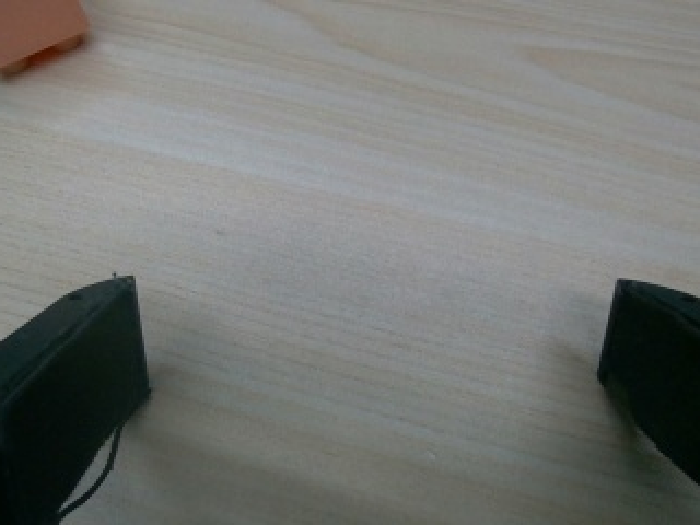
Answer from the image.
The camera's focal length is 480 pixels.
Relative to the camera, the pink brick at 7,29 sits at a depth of 122 mm.
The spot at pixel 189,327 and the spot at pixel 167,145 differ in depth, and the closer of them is the spot at pixel 189,327.
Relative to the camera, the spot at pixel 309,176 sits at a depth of 121 mm.
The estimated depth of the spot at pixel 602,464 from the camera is 93 mm.
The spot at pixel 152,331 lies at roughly 101 mm from the camera.
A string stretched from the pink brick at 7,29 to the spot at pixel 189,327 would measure 97 mm.
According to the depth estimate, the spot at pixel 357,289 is 107 mm from the camera.
